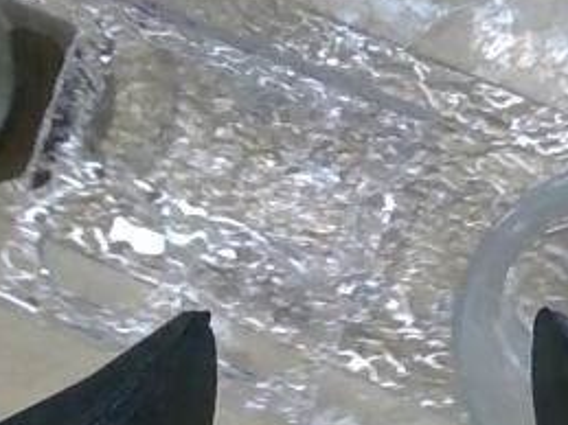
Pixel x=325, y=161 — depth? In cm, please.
approximately 31.8 cm
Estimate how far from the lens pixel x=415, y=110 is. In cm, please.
approximately 31.0 cm
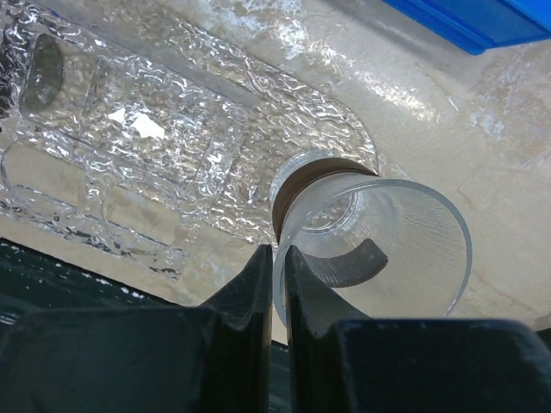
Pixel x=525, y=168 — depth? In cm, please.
approximately 24.2 cm
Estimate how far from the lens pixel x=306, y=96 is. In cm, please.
approximately 22.1 cm
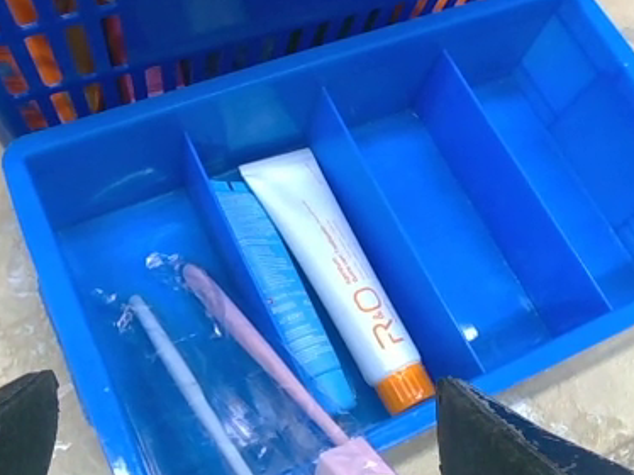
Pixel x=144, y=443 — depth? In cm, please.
approximately 32.9 cm
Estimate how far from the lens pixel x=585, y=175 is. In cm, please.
approximately 44.6 cm
